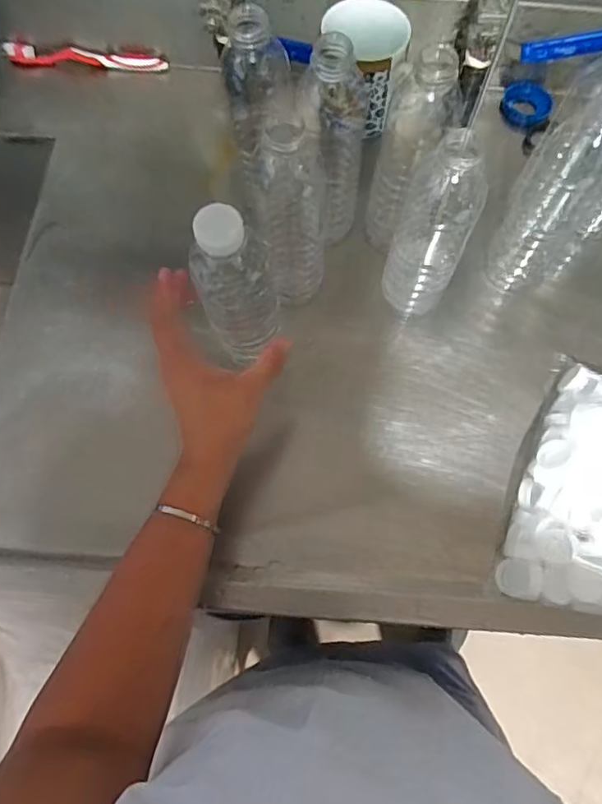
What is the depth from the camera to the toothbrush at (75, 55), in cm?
64.4
